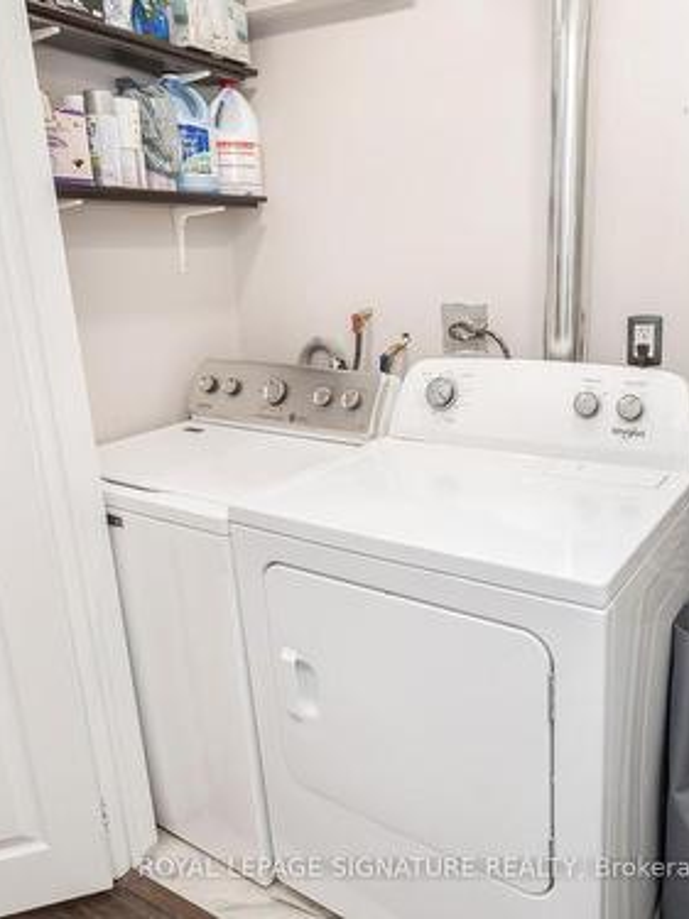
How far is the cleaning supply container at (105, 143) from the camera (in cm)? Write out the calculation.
Edge pixels: (99, 89), (110, 186)
Real span ≈ 24.6 cm
Span in pixels = √((110 − 99)² + (186 − 89)²) = 98 px
Focal length ≈ 730 px
Depth = focal length × real span ÷ span in pixels = 730 × 24.6 ÷ 98 = 183.2 cm
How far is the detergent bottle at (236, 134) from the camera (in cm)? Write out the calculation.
Edge pixels: (231, 85), (241, 193)
Real span ≈ 32.7 cm
Span in pixels = √((241 − 231)² + (193 − 85)²) = 108 px
Depth = focal length × real span ÷ span in pixels = 730 × 32.7 ÷ 108 = 221.0 cm
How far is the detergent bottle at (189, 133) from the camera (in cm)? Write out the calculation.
Edge pixels: (181, 77), (200, 191)
Real span ≈ 32.9 cm
Span in pixels = √((200 − 181)² + (191 − 77)²) = 116 px
Depth = focal length × real span ÷ span in pixels = 730 × 32.9 ÷ 116 = 207.0 cm
